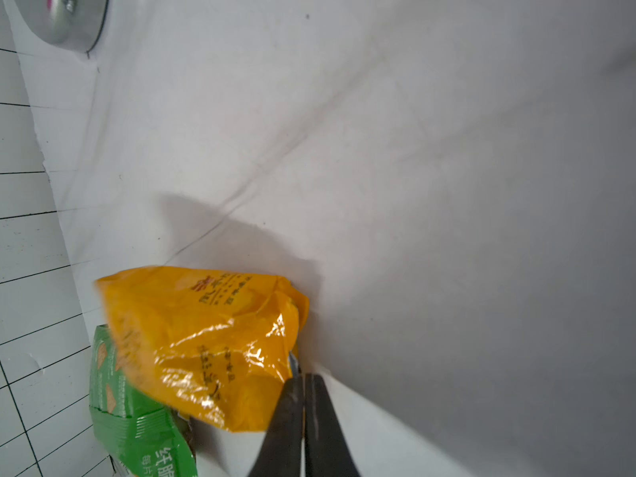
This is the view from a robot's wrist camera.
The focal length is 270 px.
What's farther from the viewpoint: pixel (x=208, y=265) or pixel (x=47, y=457)?
Pixel (x=47, y=457).
Need depth of pixel (x=107, y=346) from the camera. A rough figure will do. Say it as you would aloud.
Eighteen centimetres.
Tell me whether pixel (x=227, y=111) is closer to the camera than pixel (x=137, y=446). True or false?
True.
Which sits further from the lens, pixel (x=172, y=280) or pixel (x=488, y=402)?
Pixel (x=172, y=280).
Could you work out the distance between pixel (x=107, y=346) and pixel (x=227, y=111)? A rough figure will do. Say it as you would aloud.
Eighteen centimetres.
Give the 3D distance separating pixel (x=47, y=457) and pixel (x=488, y=402). A rough figure will do. Say it as you would aloud.
Sixty-eight centimetres.
